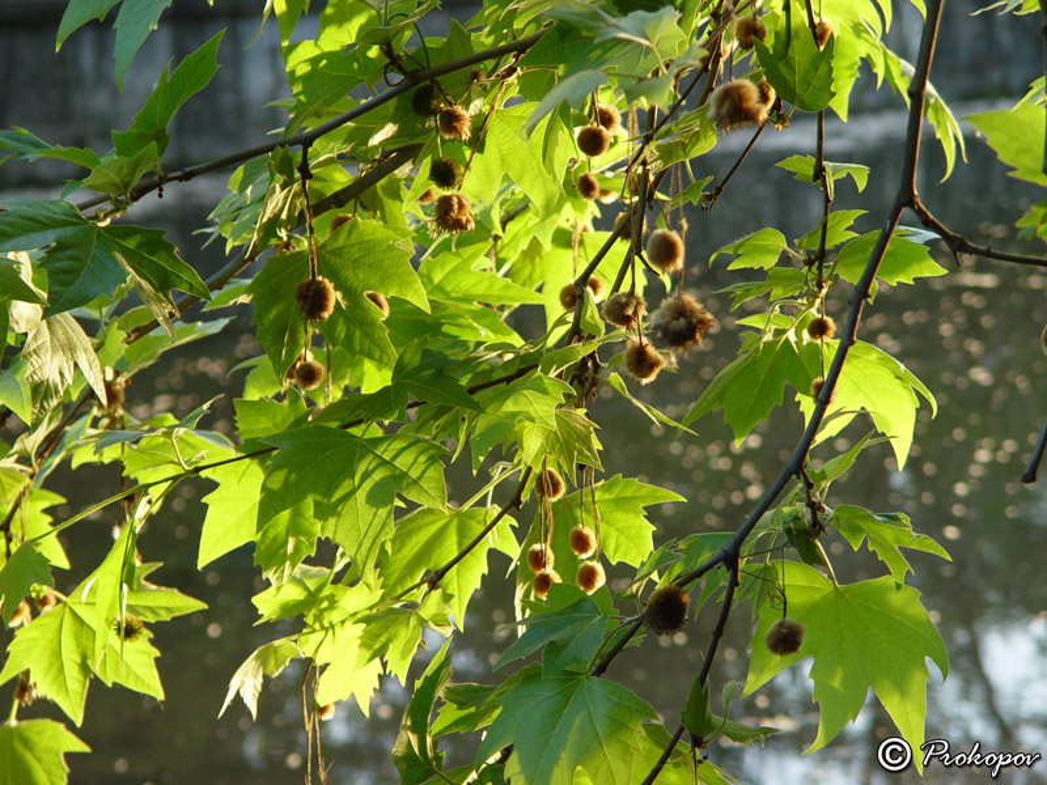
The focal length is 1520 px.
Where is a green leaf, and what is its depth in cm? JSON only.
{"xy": [855, 650], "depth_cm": 91.6}
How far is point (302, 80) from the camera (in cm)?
98.4
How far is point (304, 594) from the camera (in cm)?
106.4
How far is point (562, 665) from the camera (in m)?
0.843
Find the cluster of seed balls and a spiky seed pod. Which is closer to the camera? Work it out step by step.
Cluster of seed balls: pixel (445, 166), depth ≈ 97.3 cm
Spiky seed pod: pixel (681, 322), depth ≈ 82.9 cm
Comparison: 82.9 < 97.3
Answer: spiky seed pod
